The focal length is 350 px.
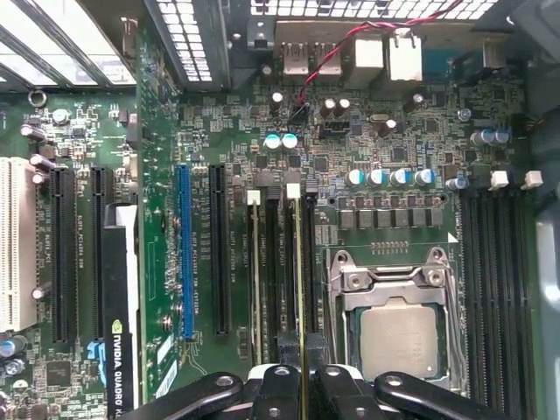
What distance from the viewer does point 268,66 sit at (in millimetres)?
187

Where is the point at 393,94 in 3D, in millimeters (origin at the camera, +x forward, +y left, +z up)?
(192, -64, 67)

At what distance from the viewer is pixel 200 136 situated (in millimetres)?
192

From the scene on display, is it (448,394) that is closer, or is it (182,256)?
(448,394)

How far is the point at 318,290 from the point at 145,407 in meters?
0.12

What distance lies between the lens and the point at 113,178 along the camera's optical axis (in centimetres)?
18.7

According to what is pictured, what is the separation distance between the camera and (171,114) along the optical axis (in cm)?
16.1

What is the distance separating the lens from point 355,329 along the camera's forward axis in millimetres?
190

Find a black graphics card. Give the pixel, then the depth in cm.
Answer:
[119, 297], 11.9 cm

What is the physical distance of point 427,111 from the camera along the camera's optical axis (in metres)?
0.20

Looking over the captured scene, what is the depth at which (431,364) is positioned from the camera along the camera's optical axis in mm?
191

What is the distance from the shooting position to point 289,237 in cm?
19.0

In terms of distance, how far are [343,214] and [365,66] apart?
3.03 inches

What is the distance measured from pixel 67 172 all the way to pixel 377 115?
6.73 inches

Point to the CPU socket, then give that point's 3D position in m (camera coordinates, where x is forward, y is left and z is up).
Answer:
[399,337], at (0.189, -0.066, -0.067)

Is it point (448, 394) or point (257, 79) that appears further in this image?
point (257, 79)

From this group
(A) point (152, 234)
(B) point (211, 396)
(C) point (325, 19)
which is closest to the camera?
(B) point (211, 396)

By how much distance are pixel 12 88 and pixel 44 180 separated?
5.3cm

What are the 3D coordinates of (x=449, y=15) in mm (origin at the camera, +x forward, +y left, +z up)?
(164, -82, 96)
